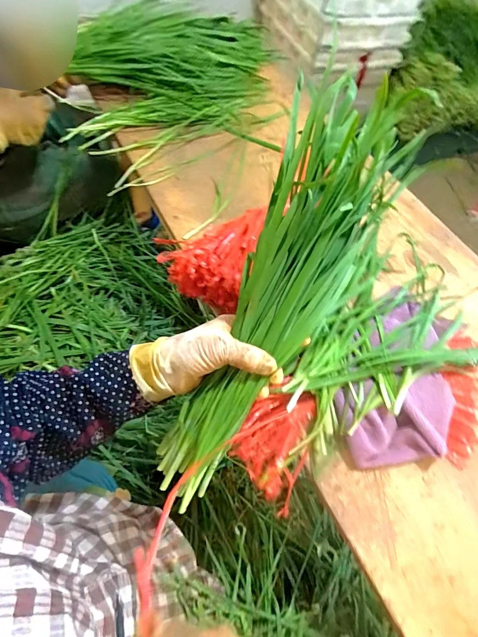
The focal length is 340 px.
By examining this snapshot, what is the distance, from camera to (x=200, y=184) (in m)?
0.598

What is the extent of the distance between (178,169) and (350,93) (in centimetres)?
39.2

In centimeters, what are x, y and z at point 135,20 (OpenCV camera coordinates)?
(-20.2, -58.0, 66.0)

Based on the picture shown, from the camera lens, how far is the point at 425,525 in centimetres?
37.1

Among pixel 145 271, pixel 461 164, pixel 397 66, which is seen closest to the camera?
pixel 145 271

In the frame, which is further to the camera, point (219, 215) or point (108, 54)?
point (108, 54)

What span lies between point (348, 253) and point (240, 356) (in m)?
0.145

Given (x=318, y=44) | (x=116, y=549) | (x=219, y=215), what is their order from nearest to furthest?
(x=116, y=549) → (x=219, y=215) → (x=318, y=44)

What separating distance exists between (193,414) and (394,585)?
0.265 m

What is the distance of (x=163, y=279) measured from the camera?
0.918 metres

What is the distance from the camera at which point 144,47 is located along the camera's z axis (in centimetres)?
67.9

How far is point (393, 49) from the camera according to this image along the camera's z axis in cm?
164.3

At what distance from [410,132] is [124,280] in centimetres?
187.7

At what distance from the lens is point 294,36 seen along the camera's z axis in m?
1.718

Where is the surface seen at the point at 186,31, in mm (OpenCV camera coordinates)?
(-119, -653, 769)

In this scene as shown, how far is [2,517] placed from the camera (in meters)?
0.193

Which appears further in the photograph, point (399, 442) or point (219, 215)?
point (219, 215)

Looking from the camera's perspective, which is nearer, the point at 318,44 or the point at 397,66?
the point at 318,44

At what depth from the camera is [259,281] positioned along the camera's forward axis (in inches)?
11.99

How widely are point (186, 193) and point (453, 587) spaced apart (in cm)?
62.9

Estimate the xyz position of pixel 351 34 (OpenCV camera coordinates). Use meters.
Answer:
(0.502, -1.262, 1.505)

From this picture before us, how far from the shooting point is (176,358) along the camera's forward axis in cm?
30.6

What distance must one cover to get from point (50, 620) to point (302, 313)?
278 mm
